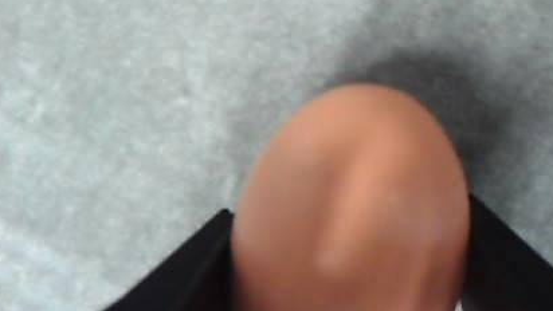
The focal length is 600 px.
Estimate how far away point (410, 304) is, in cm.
8.9
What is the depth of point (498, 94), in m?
0.127
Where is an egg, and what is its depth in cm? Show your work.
Position in the image: (350, 236)
Edges: (231, 242), (466, 242)
Span in pixels = 466 - 231 = 235 px
Real span ≈ 3.8 cm
Depth = focal length × real span / span in pixels = 600 × 3.8 / 235 = 9.7 cm
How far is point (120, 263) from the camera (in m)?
0.141
